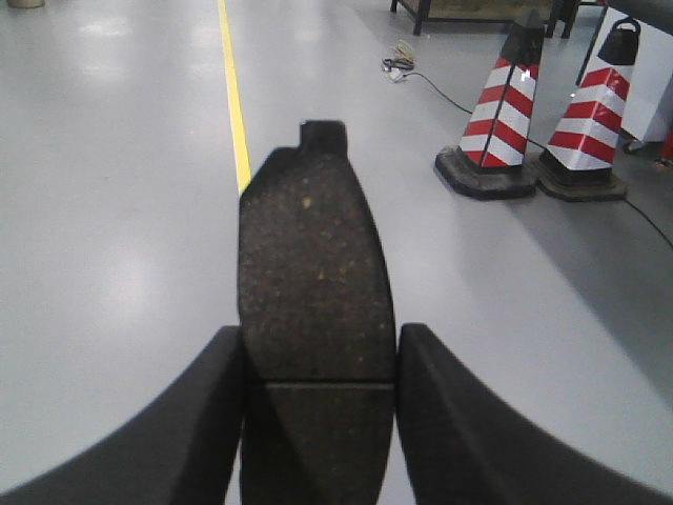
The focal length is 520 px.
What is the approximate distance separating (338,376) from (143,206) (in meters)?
1.87

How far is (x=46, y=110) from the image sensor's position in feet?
8.04

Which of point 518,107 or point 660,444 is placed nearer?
point 660,444

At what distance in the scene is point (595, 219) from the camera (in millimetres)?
2036

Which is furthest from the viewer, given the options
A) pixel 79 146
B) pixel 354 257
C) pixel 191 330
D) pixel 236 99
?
pixel 236 99

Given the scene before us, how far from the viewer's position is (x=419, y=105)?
2801 mm

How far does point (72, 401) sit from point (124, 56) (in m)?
2.43

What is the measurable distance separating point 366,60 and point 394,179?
1.45 metres

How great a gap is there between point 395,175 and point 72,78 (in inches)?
72.20

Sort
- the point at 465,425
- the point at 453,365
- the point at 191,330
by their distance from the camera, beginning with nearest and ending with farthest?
the point at 465,425
the point at 453,365
the point at 191,330

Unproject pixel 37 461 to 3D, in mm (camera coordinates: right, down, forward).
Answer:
(-604, 488, 1110)

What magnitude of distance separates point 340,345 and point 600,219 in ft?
7.22

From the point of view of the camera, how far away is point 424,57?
3.44 m

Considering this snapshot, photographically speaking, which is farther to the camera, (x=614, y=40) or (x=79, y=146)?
(x=79, y=146)

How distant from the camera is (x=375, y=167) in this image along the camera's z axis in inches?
88.06

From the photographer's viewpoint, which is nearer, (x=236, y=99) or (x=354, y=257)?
(x=354, y=257)

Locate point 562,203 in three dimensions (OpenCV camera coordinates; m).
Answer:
(0.972, -0.113, 2.112)

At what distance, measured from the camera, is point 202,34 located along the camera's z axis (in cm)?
352.1

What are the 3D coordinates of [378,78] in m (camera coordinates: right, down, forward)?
(0.332, -0.914, 3.098)

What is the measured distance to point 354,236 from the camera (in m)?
0.13

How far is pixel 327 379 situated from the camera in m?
0.12

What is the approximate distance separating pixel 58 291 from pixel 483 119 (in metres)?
1.63

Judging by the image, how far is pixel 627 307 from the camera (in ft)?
5.39
